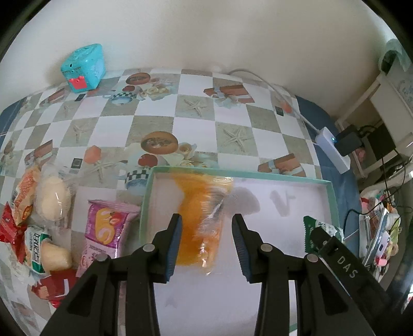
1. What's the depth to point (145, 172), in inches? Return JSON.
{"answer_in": 7.7}
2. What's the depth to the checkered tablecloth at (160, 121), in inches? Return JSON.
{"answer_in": 9.0}
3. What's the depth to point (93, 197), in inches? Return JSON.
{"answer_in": 6.6}
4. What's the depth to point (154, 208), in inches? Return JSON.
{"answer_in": 7.0}
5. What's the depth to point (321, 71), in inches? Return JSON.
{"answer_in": 10.6}
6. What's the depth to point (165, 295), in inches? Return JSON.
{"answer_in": 5.6}
